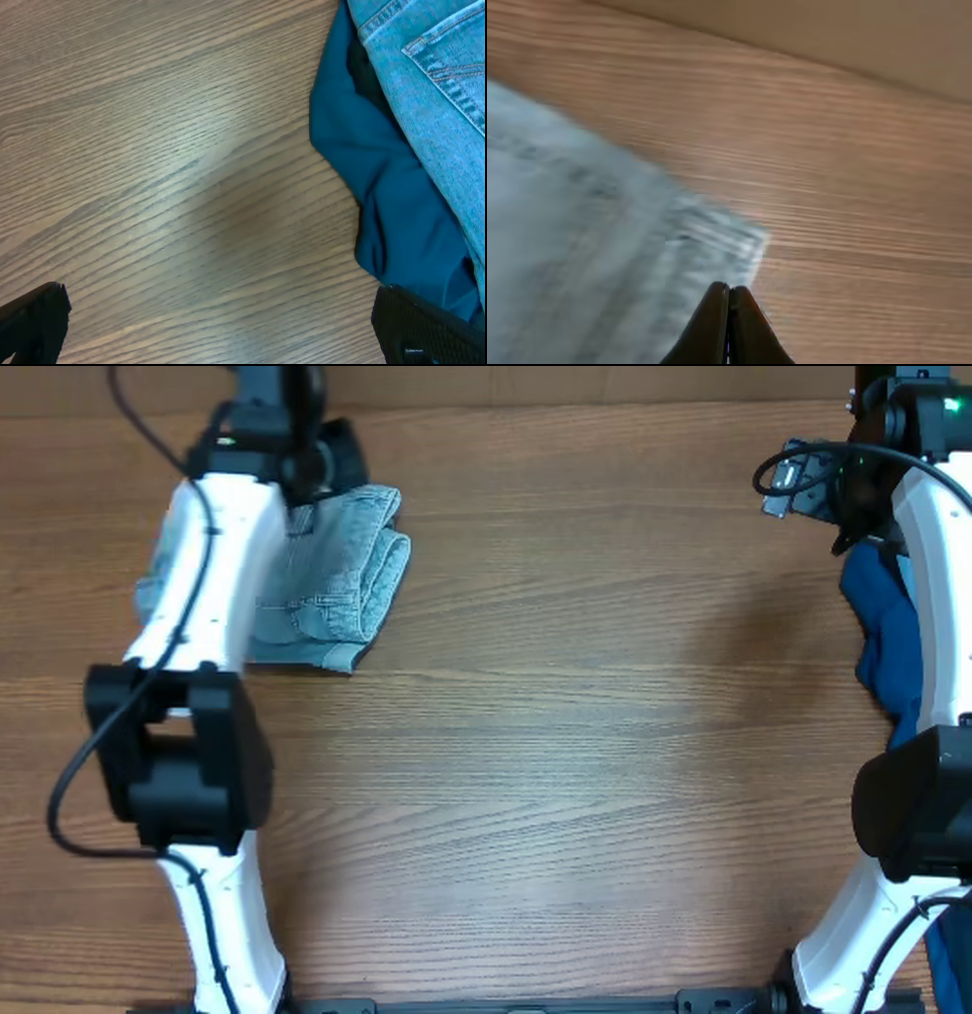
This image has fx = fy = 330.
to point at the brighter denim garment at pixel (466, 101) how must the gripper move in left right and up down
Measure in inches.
Right 7.3 inches and up 0.9 inches.

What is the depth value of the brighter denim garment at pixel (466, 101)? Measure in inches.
9.7 inches.

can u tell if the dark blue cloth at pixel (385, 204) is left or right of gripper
Right.

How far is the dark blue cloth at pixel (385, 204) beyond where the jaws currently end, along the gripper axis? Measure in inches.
6.6 inches.

